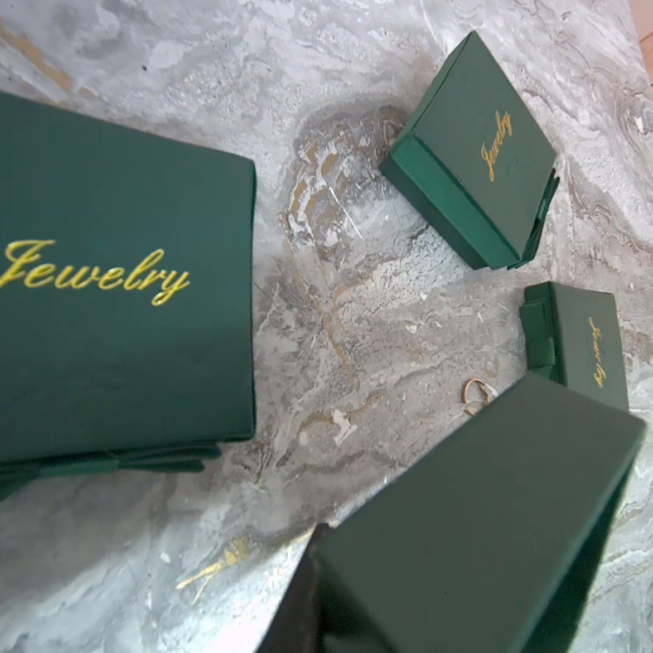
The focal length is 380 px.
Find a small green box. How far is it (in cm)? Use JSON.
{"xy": [469, 161], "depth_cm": 18.3}
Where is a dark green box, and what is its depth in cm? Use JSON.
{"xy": [42, 372], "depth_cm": 8.7}
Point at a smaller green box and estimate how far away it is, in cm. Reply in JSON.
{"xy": [566, 317], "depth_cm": 23.9}
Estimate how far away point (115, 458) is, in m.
0.10
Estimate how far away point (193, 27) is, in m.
0.15
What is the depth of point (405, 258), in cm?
19.9
